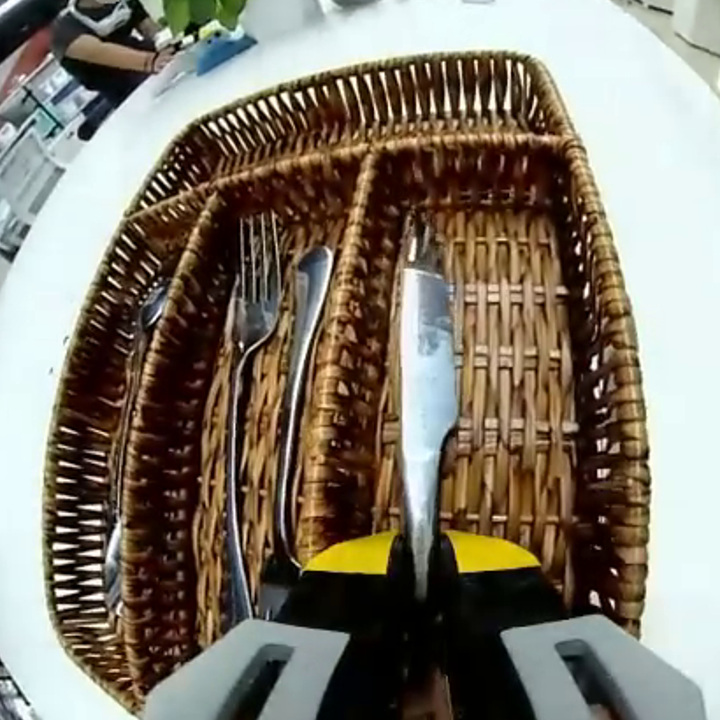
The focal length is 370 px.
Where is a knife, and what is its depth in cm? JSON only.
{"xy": [429, 394], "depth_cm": 12.3}
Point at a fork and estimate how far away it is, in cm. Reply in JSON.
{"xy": [257, 295], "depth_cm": 16.7}
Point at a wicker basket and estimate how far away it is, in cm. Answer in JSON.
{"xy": [460, 137], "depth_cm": 12.4}
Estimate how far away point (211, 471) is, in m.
0.147
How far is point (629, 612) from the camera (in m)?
0.064
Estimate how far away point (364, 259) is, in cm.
12.5
